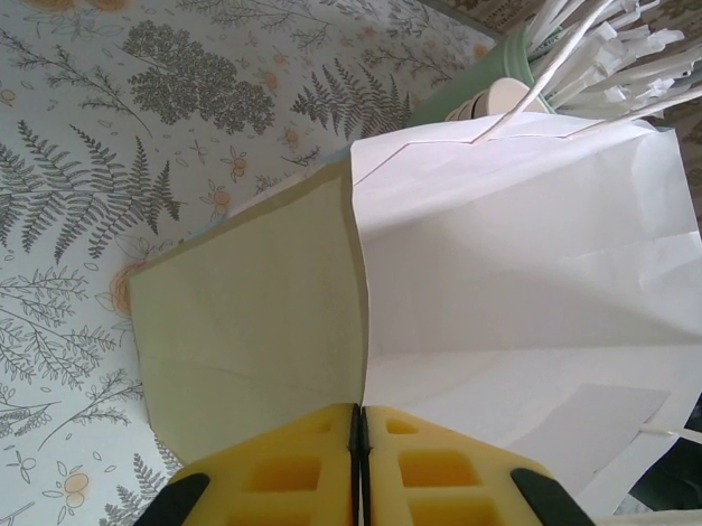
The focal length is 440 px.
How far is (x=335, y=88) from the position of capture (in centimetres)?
45.1

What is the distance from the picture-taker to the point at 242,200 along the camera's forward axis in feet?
1.228

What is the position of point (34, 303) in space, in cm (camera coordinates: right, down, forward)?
(-20.8, 2.7, 28.4)

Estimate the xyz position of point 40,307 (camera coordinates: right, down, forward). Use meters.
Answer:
(-0.205, 0.029, 0.286)

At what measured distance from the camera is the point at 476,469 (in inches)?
2.54

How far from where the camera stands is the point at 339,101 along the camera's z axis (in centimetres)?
45.0

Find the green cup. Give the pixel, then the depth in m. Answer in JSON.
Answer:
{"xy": [451, 97], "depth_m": 0.436}

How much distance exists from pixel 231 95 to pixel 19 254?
8.23 inches

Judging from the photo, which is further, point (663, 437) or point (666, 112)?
point (666, 112)

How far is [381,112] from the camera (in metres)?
0.478

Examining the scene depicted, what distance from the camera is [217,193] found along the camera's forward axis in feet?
1.196

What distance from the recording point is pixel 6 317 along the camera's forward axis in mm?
276

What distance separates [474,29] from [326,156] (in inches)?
13.35

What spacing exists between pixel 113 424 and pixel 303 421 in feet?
0.901

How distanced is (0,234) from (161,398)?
0.153 metres

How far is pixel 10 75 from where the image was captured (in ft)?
0.992

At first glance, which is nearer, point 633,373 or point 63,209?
point 633,373

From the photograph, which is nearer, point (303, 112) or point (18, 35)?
point (18, 35)
